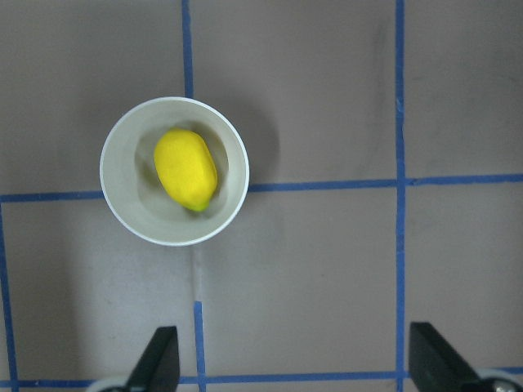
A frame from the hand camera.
- end effector tip to the lemon distance: 26.7 centimetres.
